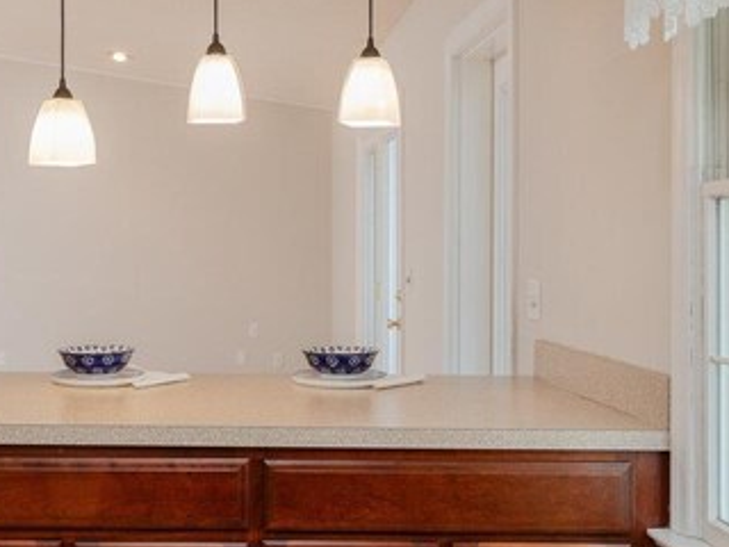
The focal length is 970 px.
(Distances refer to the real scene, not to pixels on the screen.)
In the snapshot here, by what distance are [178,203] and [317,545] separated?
664 centimetres

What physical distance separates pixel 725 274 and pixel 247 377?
131 centimetres

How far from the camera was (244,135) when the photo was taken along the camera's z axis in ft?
27.4

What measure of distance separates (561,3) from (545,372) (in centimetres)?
92

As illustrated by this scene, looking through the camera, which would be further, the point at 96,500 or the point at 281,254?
the point at 281,254

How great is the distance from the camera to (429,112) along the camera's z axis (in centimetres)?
409

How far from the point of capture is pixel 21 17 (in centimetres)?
652

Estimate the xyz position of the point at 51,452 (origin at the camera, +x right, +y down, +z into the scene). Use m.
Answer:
(-0.61, 0.35, 1.84)

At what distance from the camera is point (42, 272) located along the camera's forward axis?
26.4 feet

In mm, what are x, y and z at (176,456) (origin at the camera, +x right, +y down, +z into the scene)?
(-366, 357, 1858)

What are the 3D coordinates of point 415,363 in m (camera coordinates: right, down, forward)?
(0.22, 0.41, 4.42)

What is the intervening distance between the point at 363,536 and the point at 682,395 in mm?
651

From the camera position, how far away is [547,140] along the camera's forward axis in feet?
8.35

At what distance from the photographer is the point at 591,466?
1925mm

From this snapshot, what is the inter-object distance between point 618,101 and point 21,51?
663 centimetres

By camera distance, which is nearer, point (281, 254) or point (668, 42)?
point (668, 42)

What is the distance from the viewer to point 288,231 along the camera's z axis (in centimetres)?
843

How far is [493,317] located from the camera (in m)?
3.54

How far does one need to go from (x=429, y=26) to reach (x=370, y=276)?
3.11 m

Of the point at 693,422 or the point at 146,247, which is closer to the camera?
the point at 693,422

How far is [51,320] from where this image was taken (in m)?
8.04
